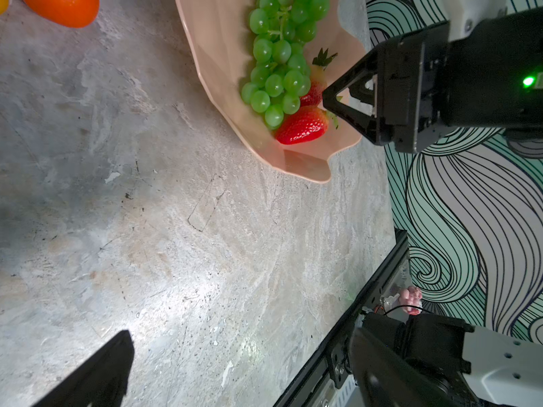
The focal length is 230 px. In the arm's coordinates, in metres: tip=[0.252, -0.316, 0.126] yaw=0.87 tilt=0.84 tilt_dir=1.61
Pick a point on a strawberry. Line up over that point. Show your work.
Strawberry: pixel (305, 124)
Where the gripper would land: (152, 281)
Error right in the picture ~ 0.128 m
Error up in the picture ~ 0.135 m
Picture right, in the arm's axes = (cos(yaw), sin(yaw)) = (cos(0.87), sin(0.87)) = (0.645, 0.764)
Picture up, in the arm's axes = (-sin(yaw), cos(yaw)) = (-0.764, 0.645)
Move = error right * picture right + error up * picture up = 0.128 * (0.645, 0.764) + 0.135 * (-0.764, 0.645) = (-0.021, 0.185) m
New position = tip + move = (0.252, -0.316) + (-0.021, 0.185) = (0.231, -0.131) m
Distance to move = sqrt((-0.021)**2 + 0.185**2) = 0.186 m
Already lined up (within 0.02 m)? 0.186 >= 0.02, so no
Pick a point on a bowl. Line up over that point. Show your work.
Bowl: pixel (214, 20)
Where the gripper would land: (152, 281)
Error right in the picture ~ 0.043 m
Error up in the picture ~ 0.217 m
Picture right, in the arm's axes = (cos(yaw), sin(yaw)) = (cos(0.87), sin(0.87)) = (0.645, 0.764)
Picture up, in the arm's axes = (-sin(yaw), cos(yaw)) = (-0.764, 0.645)
Move = error right * picture right + error up * picture up = 0.043 * (0.645, 0.764) + 0.217 * (-0.764, 0.645) = (-0.138, 0.173) m
New position = tip + move = (0.252, -0.316) + (-0.138, 0.173) = (0.114, -0.143) m
Distance to move = sqrt((-0.138)**2 + 0.173**2) = 0.221 m
Already lined up (within 0.02 m)? 0.221 >= 0.02, so no
